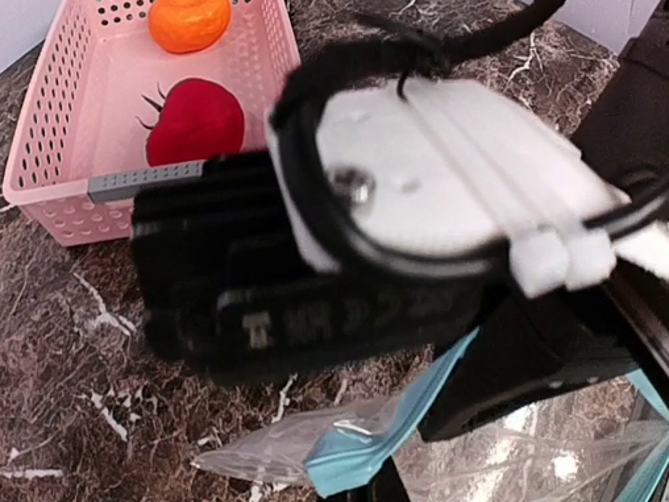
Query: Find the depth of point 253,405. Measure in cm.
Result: 27.2 cm
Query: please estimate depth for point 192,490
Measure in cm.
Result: 24.3 cm
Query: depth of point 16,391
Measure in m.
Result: 0.254 m
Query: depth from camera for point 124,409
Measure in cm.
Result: 26.1 cm
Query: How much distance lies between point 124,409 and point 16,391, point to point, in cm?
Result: 8.8 cm
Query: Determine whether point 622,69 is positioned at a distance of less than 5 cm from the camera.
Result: no
